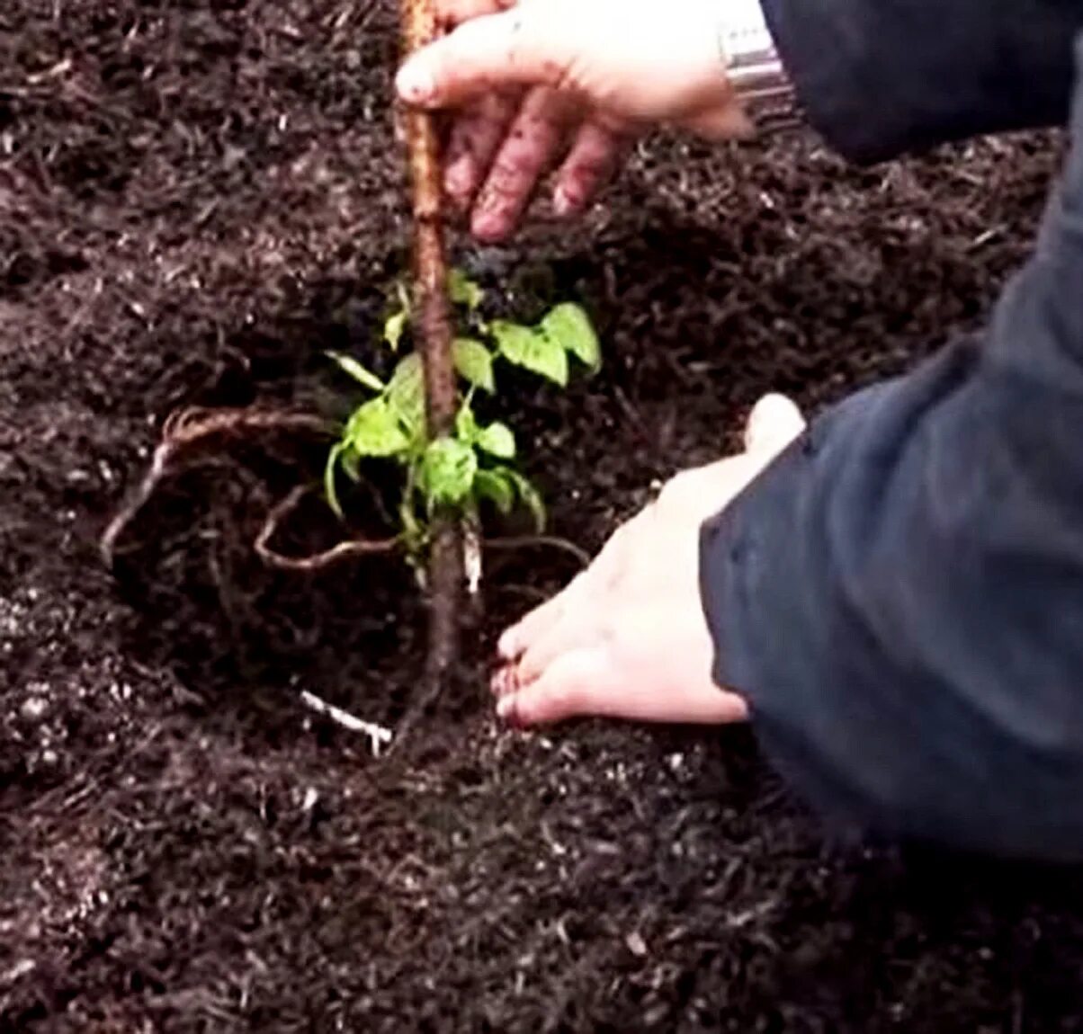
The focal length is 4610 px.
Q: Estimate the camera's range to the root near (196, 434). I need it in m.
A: 1.78 m
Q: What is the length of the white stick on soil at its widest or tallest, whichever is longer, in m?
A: 0.04 m
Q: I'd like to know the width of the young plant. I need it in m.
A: 0.12 m
